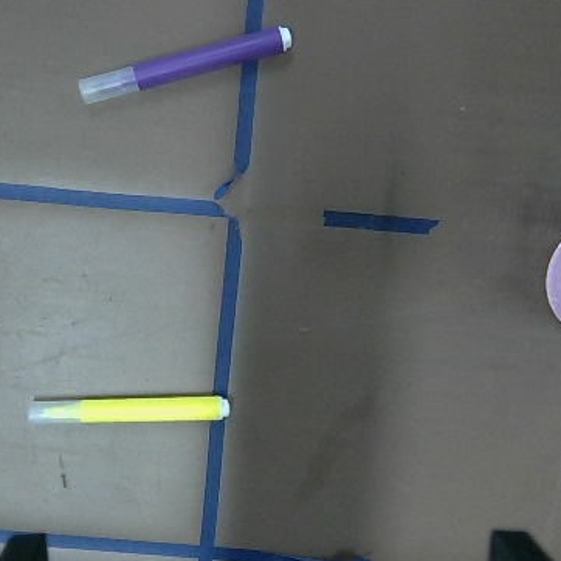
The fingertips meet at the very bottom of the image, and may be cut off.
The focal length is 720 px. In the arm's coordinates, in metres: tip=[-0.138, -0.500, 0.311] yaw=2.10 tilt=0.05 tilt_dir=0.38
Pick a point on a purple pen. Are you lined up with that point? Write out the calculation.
Purple pen: at (268, 42)
Where the gripper would land: (239, 292)
Error right in the image: about 0.019 m
Error up in the image: about 0.157 m
Image right, in the arm's axes = (cos(yaw), sin(yaw)) = (cos(2.10), sin(2.10)) = (-0.505, 0.863)
Image up, in the arm's axes = (-sin(yaw), cos(yaw)) = (-0.863, -0.505)
Move = error right * image right + error up * image up = 0.019 * (-0.505, 0.863) + 0.157 * (-0.863, -0.505) = (-0.145, -0.063) m
New position = tip + move = (-0.138, -0.500) + (-0.145, -0.063) = (-0.283, -0.563) m
Distance to move = sqrt((-0.145)^2 + (-0.063)^2) = 0.158 m
Lined up (within 0.02 m)? 0.158 >= 0.02, so no
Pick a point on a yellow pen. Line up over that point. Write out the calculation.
Yellow pen: at (183, 406)
Where the gripper would land: (239, 292)
Error right in the image: about -0.038 m
Error up in the image: about -0.075 m
Image right, in the arm's axes = (cos(yaw), sin(yaw)) = (cos(2.10), sin(2.10)) = (-0.505, 0.863)
Image up, in the arm's axes = (-sin(yaw), cos(yaw)) = (-0.863, -0.505)
Move = error right * image right + error up * image up = -0.038 * (-0.505, 0.863) + (-0.075) * (-0.863, -0.505) = (0.084, 0.005) m
New position = tip + move = (-0.138, -0.500) + (0.084, 0.005) = (-0.054, -0.495) m
Distance to move = sqrt(0.084^2 + 0.005^2) = 0.084 m
Already lined up (within 0.02 m)? 0.084 >= 0.02, so no
